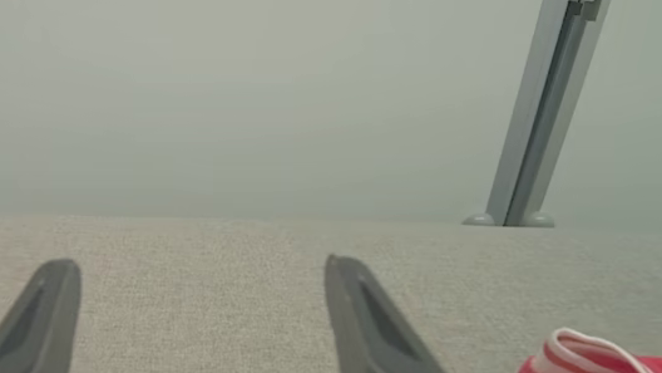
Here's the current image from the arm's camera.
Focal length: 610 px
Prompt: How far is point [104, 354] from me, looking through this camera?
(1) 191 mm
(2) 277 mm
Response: 2

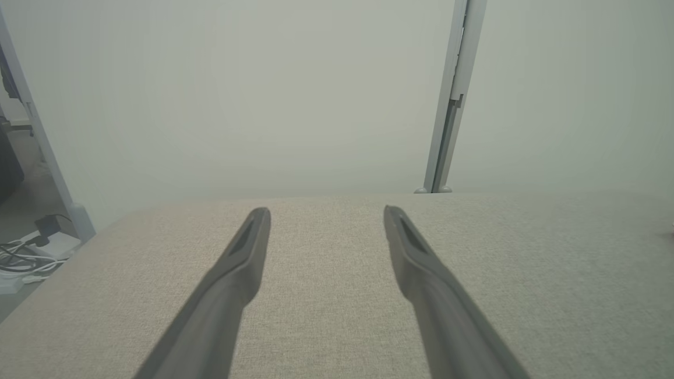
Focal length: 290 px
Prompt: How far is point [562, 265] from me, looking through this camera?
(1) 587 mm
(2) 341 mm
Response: 2

